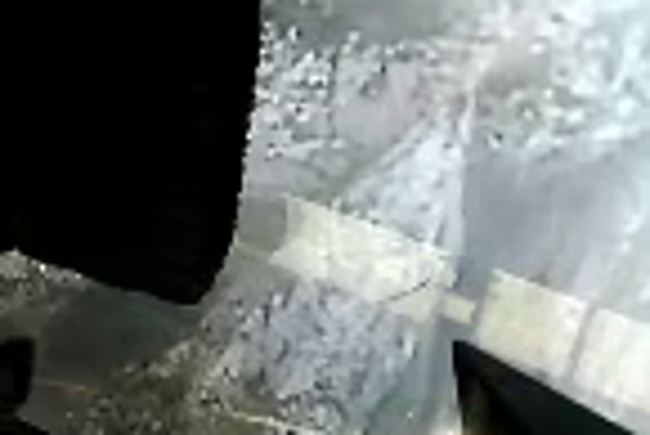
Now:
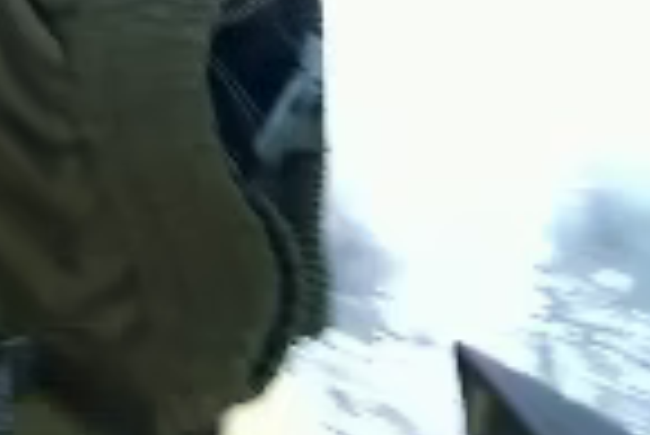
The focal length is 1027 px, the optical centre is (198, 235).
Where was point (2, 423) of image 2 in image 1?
on the gripper
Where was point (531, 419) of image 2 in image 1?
on the gripper
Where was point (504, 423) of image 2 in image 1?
on the gripper
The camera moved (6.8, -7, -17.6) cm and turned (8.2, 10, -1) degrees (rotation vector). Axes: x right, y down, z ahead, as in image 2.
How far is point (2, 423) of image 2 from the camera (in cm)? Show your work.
Same point in image 1: it moves with the camera, so can't triangulate
Depth ≈ 15.5 cm
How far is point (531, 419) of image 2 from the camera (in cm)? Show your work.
Same point in image 1: it moves with the camera, so can't triangulate
Depth ≈ 13.5 cm
